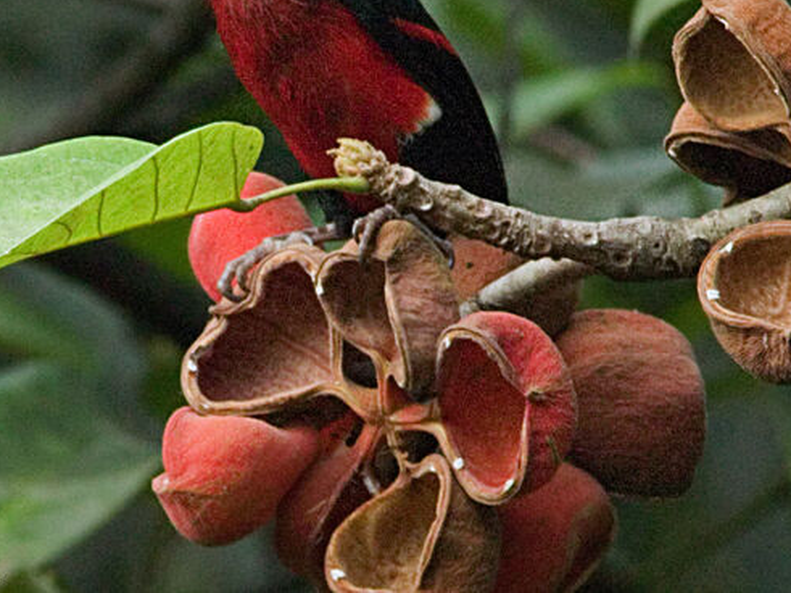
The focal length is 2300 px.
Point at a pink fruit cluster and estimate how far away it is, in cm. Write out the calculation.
Position in the image: (414, 416)
Edges: (182, 382), (695, 464)
Apparent span = √((695 - 182)² + (464 - 382)²) = 520 px
True span ≈ 16.4 cm
Depth = focal length × true span / apparent span = 2300 × 16.4 / 520 = 72.5 cm
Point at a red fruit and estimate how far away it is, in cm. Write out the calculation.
Position in the image: (635, 402)
Edges: (609, 310), (661, 497)
Apparent span = √((661 - 609)² + (497 - 310)²) = 194 px
True span ≈ 6.3 cm
Depth = focal length × true span / apparent span = 2300 × 6.3 / 194 = 74.7 cm
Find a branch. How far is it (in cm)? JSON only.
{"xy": [561, 232], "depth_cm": 69.4}
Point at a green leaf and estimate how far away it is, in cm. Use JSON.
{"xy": [52, 200], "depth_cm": 65.4}
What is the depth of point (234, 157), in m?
0.680
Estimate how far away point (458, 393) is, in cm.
70.5
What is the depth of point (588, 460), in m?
0.744
